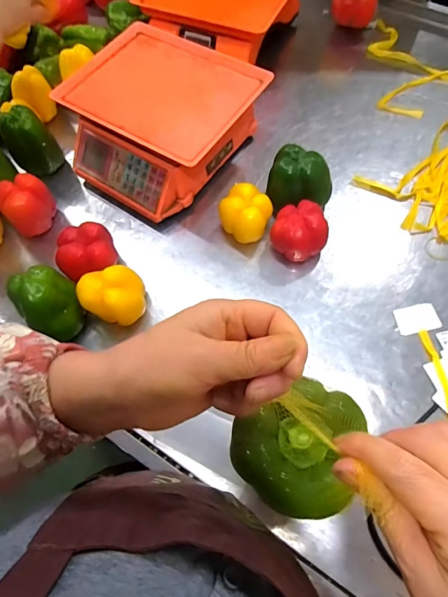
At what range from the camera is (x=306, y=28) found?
983mm

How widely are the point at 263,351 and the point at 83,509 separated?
142mm

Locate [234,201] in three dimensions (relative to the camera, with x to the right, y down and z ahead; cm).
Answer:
(1.7, -14.8, 59.1)

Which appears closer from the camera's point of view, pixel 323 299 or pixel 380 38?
pixel 323 299

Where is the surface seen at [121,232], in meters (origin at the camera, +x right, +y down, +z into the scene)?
(-0.177, -0.113, 0.663)

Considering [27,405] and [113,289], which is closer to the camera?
[27,405]

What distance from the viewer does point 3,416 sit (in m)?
0.222

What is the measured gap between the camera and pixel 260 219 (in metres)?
0.590

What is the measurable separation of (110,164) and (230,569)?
608mm

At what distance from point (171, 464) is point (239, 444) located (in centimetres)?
26.3

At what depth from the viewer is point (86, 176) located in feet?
2.258

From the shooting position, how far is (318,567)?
45.4cm

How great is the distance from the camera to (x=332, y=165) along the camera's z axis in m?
0.704

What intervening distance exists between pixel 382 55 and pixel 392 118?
18.6 cm

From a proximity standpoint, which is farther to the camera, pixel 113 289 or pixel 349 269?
pixel 349 269

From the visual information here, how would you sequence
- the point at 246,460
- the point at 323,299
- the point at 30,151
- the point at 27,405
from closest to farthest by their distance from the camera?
the point at 27,405 → the point at 246,460 → the point at 323,299 → the point at 30,151

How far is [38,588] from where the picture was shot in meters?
0.179

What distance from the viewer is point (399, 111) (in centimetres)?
74.6

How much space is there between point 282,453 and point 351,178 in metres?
0.562

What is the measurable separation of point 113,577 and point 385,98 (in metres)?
0.864

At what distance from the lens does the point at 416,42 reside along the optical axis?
2.736 ft

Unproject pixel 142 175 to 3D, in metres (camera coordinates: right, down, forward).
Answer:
(-0.132, -0.200, 0.628)

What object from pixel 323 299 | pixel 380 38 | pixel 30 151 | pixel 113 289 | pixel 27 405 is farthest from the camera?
pixel 380 38
